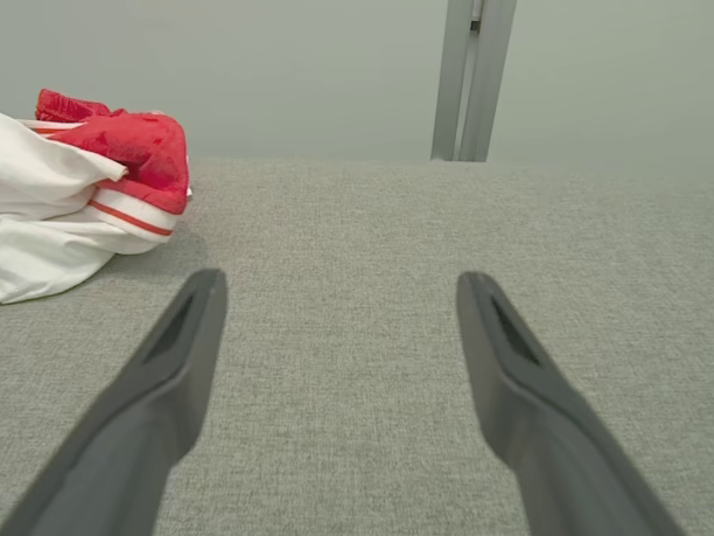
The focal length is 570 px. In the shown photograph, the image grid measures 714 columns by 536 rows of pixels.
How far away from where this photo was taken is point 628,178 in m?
0.458

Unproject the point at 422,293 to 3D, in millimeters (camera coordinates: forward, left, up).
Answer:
(301, -34, -13)

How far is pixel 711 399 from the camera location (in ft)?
0.824

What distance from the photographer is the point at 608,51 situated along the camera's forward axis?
0.724 metres

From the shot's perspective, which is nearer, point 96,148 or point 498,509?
point 498,509

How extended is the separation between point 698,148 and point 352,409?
2.522 ft

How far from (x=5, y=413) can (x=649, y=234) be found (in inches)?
14.46

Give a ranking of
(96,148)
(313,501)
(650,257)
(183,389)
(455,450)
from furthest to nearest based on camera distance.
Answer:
1. (650,257)
2. (96,148)
3. (455,450)
4. (313,501)
5. (183,389)

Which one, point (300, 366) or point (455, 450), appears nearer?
point (455, 450)

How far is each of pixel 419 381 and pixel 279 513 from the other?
8.3 centimetres

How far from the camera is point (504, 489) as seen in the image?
0.695ft

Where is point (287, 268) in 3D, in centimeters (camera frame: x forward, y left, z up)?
(31.7, 3.9, 0.0)

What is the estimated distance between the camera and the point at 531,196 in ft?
1.348

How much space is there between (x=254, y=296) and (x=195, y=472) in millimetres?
104

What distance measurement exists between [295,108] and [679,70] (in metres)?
0.495

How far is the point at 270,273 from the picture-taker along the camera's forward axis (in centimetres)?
31.2

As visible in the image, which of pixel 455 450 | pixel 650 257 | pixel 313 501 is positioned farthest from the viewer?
pixel 650 257

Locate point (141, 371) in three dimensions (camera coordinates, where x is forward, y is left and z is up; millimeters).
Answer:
(79, 30, -15)

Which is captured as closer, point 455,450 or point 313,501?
point 313,501

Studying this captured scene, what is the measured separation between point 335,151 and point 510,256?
0.491m

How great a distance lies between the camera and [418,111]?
0.764m

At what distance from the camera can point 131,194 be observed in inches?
11.40

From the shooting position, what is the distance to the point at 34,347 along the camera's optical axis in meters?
0.259
